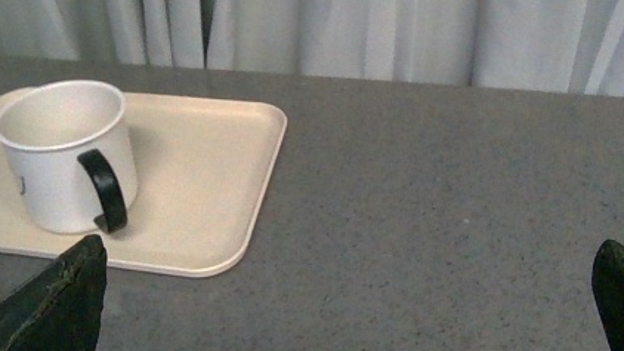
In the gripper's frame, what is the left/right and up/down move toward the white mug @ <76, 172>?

Left: 162 millimeters, then down: 158 millimeters.

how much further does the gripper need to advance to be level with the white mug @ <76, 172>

Roughly 252 millimeters.

